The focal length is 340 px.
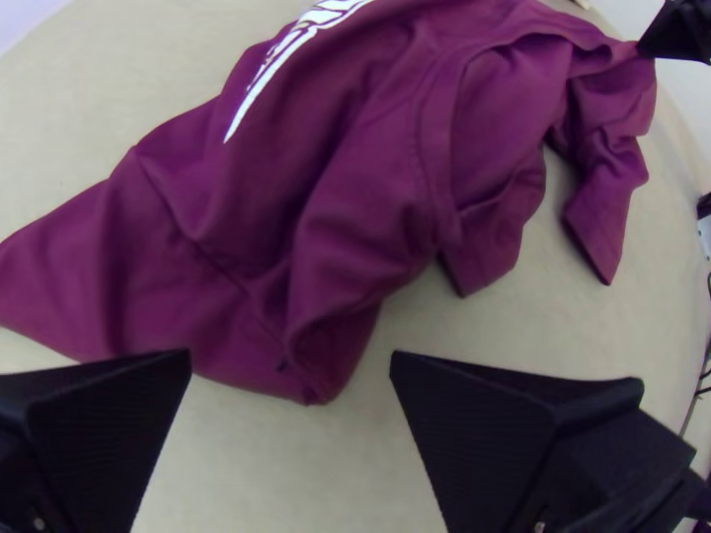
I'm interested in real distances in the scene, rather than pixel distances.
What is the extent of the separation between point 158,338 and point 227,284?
0.039 metres

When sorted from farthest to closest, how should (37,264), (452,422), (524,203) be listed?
(524,203)
(37,264)
(452,422)

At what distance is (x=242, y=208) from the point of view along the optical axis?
11.8 centimetres

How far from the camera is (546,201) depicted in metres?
0.199

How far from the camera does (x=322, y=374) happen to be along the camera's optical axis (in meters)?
0.134

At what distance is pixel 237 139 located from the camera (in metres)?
0.112

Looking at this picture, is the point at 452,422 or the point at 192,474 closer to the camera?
the point at 452,422

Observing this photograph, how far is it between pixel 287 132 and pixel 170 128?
0.068 metres

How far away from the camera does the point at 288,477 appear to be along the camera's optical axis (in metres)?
0.135

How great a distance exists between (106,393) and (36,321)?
12.2 centimetres

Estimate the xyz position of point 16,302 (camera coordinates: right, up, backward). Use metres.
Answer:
(-0.166, -0.018, -0.105)

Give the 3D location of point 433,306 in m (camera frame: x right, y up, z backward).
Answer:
(0.039, -0.019, -0.166)

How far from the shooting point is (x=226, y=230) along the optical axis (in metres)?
0.119

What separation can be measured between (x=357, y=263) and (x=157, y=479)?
14.0 centimetres

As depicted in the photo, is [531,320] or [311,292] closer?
[311,292]

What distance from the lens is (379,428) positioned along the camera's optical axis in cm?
14.8

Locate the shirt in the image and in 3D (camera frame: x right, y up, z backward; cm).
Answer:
(235,228), at (-4.4, 1.4, -12.0)

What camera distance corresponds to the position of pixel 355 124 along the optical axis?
0.124 meters
